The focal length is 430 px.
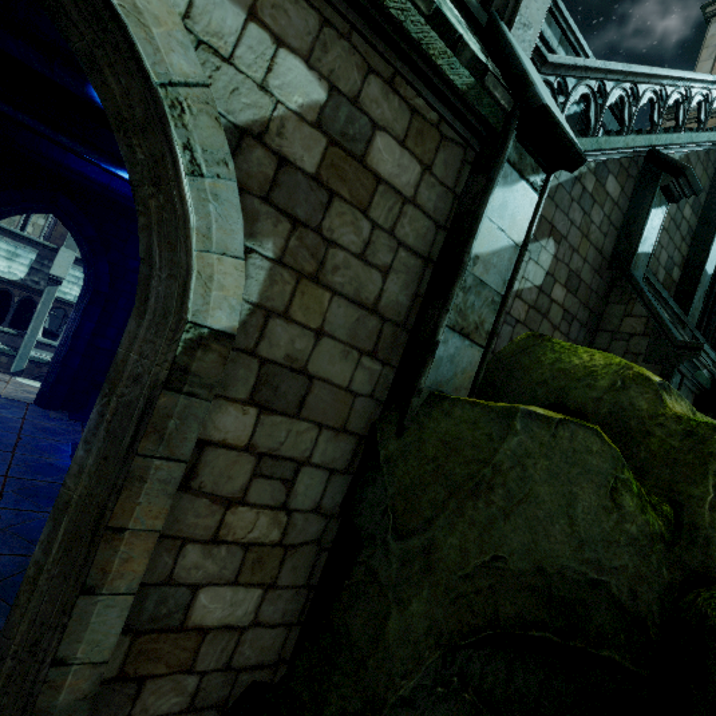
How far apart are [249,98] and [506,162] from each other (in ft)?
7.09

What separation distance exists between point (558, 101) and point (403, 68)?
4352 mm

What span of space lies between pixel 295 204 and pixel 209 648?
3.31 m

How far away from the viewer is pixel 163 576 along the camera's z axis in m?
2.93

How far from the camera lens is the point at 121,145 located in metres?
2.62

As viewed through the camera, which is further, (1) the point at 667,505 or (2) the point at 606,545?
(1) the point at 667,505

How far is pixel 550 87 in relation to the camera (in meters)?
6.26

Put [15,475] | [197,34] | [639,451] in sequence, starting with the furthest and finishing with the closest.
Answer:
[15,475]
[639,451]
[197,34]

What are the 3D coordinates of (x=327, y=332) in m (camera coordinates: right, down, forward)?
(-0.23, -0.19, 3.33)

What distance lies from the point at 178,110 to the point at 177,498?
2399 millimetres

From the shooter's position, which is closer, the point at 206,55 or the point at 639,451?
the point at 206,55

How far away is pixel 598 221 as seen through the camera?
25.1 ft

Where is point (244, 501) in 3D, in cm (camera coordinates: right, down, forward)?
(-83, 106, 316)

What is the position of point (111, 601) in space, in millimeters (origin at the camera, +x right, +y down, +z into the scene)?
(-1523, 1519, 2695)

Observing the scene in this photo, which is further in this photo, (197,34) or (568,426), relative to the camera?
(568,426)

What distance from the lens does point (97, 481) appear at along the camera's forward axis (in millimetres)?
2667

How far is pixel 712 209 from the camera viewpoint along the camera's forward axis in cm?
979

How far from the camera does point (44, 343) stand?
73.4 ft

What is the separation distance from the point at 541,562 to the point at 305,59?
362 centimetres

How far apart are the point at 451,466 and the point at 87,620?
2492 mm

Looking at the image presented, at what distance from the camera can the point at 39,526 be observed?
6.16 metres

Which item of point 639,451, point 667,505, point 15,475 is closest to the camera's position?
point 667,505

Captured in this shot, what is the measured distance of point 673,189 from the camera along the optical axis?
7.77m
